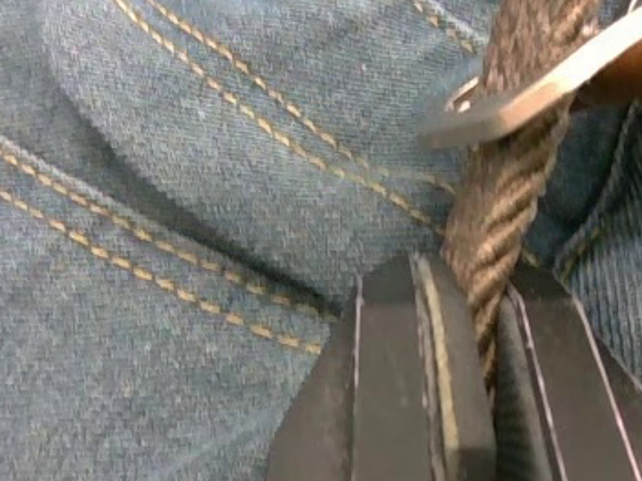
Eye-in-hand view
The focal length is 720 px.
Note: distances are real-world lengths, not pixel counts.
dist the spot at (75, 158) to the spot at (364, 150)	50mm.
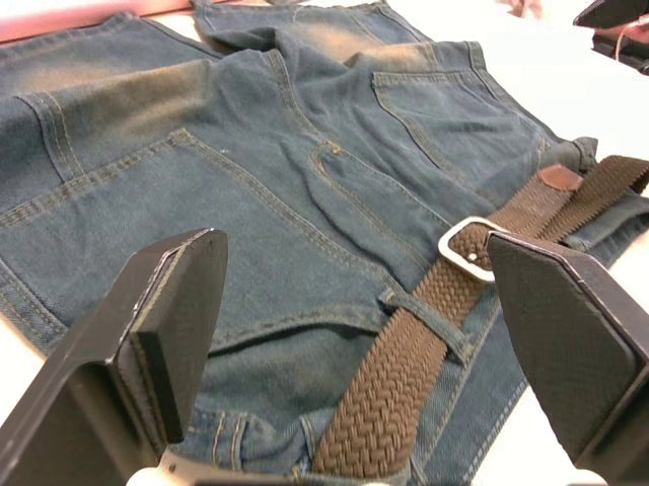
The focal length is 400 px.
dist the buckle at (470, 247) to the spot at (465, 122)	196mm.
